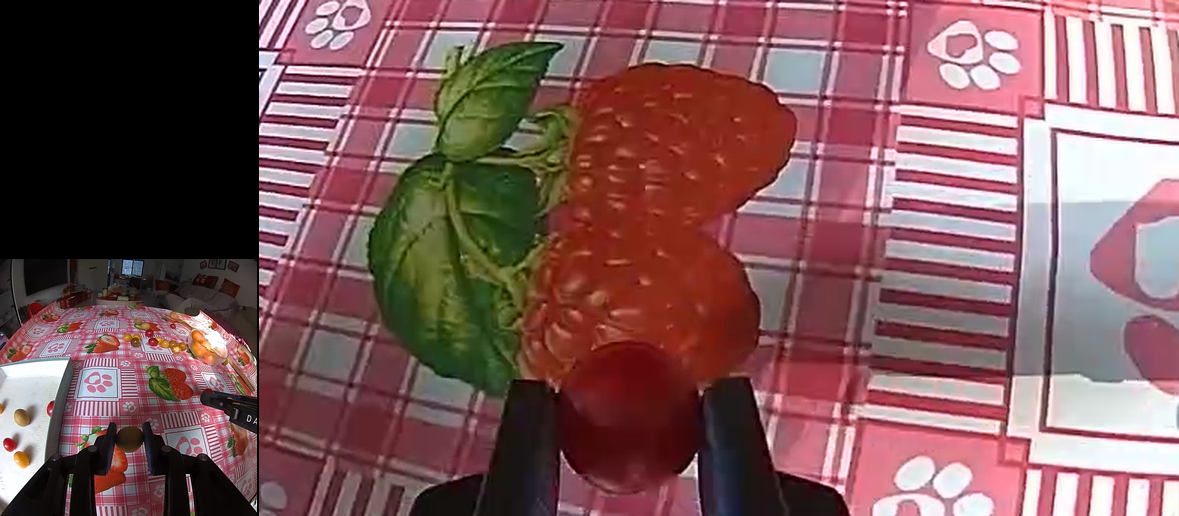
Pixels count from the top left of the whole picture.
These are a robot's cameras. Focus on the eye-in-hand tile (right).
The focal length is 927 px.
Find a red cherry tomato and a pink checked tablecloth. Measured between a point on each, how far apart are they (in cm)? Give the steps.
Red cherry tomato: at (627, 415), depth ≈ 12.1 cm
Pink checked tablecloth: at (1173, 84), depth ≈ 16.9 cm
Offset across the image ≈ 12.6 cm
Depth offset = 16.9 - 12.1 = 4.8 cm
Total distance = sqrt(offset across the image^2 + depth offset^2) = sqrt(12.6^2 + 4.8^2) = 13.5 cm
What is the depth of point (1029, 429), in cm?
14.3
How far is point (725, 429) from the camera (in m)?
0.107
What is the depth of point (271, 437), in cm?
17.5
